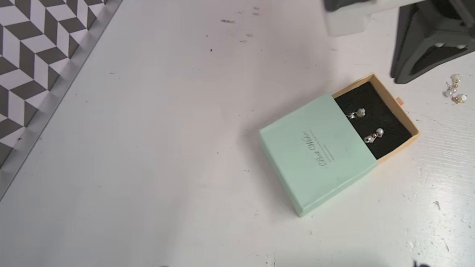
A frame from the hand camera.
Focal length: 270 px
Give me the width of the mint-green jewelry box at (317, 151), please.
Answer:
My estimate is 9.2 cm.
